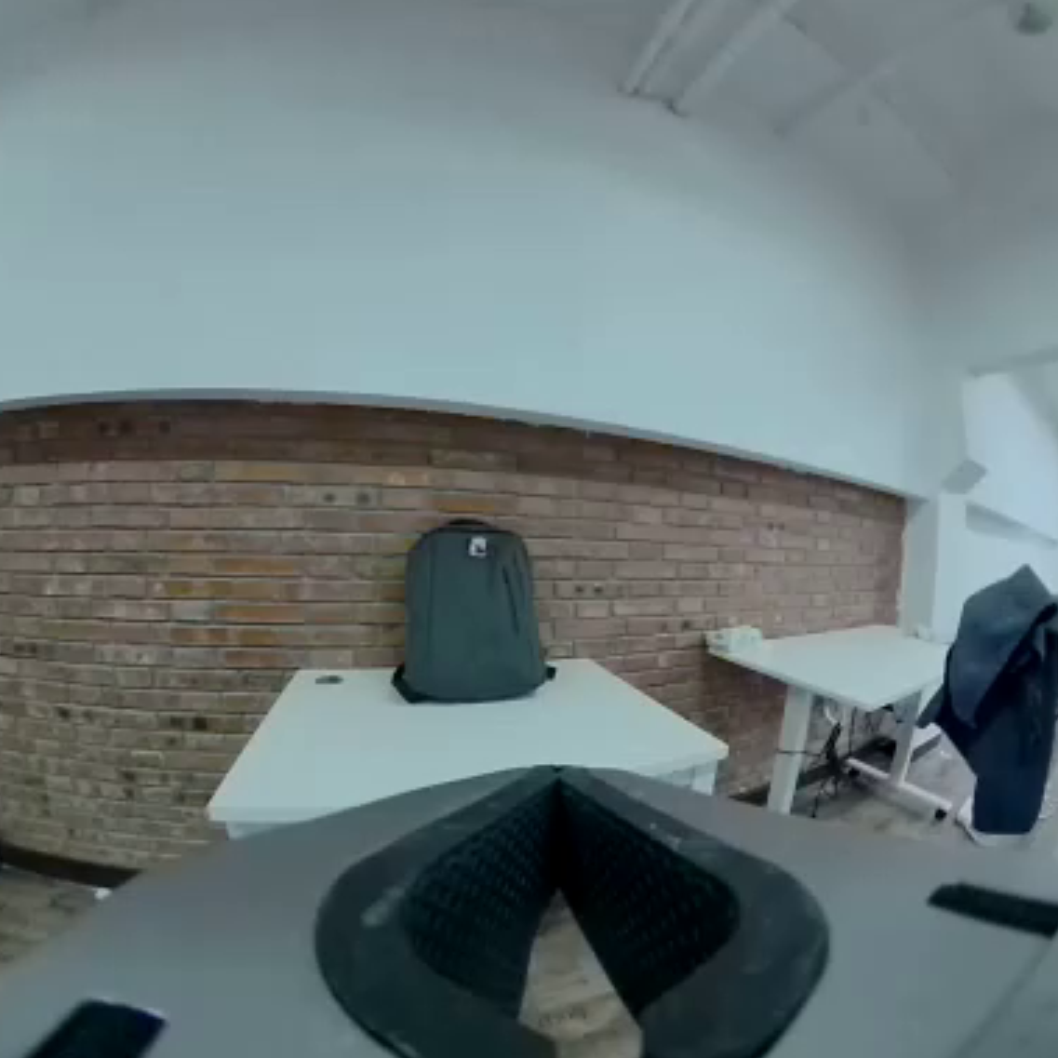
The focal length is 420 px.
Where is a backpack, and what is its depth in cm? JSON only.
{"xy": [473, 623], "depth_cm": 85.9}
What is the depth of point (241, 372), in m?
0.760
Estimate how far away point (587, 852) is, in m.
0.092
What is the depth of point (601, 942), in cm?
8.3
